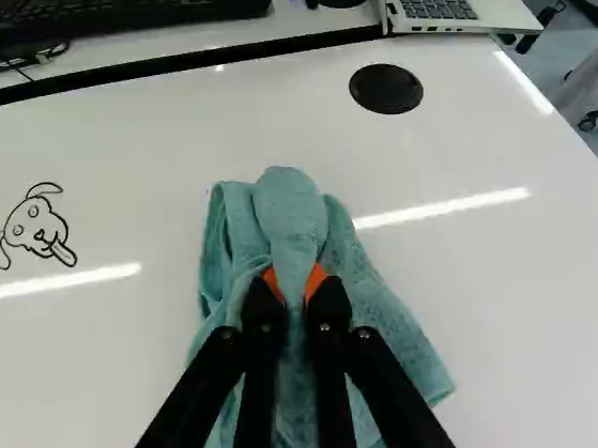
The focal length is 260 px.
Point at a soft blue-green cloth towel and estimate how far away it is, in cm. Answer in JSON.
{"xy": [290, 210], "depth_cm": 16.6}
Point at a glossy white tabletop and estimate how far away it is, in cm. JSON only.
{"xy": [103, 375], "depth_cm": 18.8}
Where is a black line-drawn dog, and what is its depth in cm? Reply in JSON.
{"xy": [37, 228], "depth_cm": 24.1}
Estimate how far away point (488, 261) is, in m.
0.225
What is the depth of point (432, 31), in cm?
34.4
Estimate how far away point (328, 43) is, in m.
0.357
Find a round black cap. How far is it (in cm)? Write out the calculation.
Pixel: (385, 89)
Opposite edges: (349, 89), (423, 89)
Size in the image = 423 − 349 = 74 px
Real size ≈ 9.1 cm
Depth = focal length × real size ÷ size in the image = 260 × 9.1 ÷ 74 = 32.0 cm
